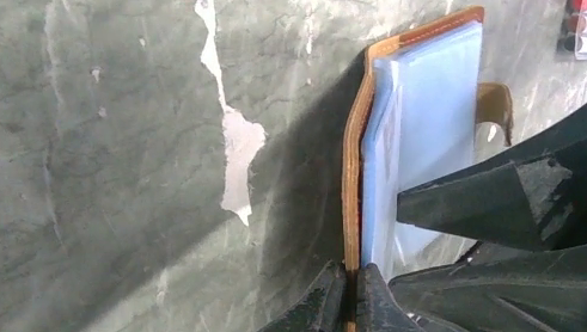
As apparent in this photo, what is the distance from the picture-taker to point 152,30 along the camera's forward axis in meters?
0.135

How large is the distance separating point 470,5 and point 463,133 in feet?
0.190

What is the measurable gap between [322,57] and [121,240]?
0.279ft

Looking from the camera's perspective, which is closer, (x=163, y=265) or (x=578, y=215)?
(x=163, y=265)

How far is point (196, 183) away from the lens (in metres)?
0.155

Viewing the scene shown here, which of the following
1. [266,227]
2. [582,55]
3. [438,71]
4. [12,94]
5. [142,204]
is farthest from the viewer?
[582,55]

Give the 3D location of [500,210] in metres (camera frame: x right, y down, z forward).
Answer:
(0.084, 0.018, 0.200)

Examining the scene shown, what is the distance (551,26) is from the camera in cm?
30.2

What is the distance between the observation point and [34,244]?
5.07 inches

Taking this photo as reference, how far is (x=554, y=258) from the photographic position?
0.491 ft

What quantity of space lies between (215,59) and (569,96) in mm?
312

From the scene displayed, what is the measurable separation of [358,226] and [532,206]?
9.7cm

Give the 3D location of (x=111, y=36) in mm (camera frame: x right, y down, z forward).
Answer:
(-41, -29, 129)

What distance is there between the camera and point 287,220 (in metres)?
0.186

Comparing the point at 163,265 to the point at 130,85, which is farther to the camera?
the point at 163,265

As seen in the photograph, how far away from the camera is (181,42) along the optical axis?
140 millimetres

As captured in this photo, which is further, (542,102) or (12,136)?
(542,102)

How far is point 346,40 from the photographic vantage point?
18.2cm

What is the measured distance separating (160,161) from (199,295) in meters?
0.048

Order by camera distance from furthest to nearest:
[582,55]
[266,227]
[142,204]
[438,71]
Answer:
[582,55]
[438,71]
[266,227]
[142,204]

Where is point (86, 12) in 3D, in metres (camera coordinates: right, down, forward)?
(-0.044, -0.033, 0.124)

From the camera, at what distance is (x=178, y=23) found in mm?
139

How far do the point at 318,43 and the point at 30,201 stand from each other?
0.314ft
